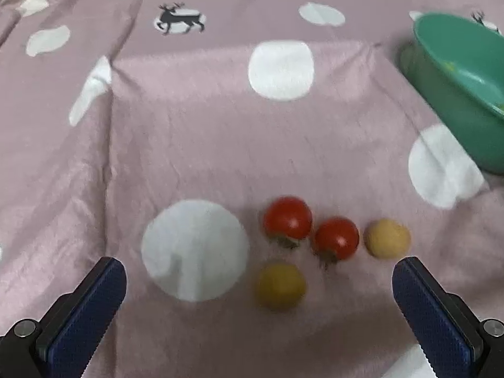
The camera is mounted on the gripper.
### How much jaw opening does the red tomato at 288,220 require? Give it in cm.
3 cm

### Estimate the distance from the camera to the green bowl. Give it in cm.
34 cm

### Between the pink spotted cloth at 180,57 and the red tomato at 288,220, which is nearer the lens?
the red tomato

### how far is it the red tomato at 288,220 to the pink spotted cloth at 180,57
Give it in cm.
19 cm

